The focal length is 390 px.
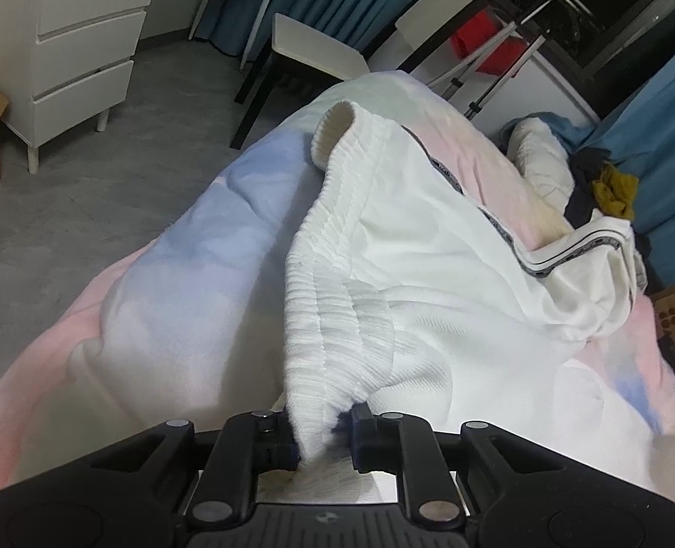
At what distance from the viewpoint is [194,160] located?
4.133 ft

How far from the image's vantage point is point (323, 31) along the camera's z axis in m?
1.597

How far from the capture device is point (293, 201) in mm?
312

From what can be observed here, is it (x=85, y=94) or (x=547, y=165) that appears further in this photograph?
(x=547, y=165)

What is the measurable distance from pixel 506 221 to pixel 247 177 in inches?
17.42

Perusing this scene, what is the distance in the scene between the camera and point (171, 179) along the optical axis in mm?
1165

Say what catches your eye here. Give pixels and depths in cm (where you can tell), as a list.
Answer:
- white shorts (427, 265)
- pastel quilt (198, 234): 25.7 cm

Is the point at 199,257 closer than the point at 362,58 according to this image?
Yes

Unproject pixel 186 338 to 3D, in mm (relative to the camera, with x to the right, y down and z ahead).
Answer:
(-83, 35, 202)

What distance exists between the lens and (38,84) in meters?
0.672

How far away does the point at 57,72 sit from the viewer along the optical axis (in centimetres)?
70.8

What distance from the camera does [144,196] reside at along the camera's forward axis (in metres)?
1.077

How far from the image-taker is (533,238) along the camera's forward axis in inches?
24.99

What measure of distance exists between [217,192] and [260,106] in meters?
1.099

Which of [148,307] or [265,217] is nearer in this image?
[148,307]

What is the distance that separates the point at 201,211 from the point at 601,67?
201.3cm

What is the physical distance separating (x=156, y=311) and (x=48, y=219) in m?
0.982

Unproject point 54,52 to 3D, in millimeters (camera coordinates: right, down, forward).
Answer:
(-684, -568, 648)
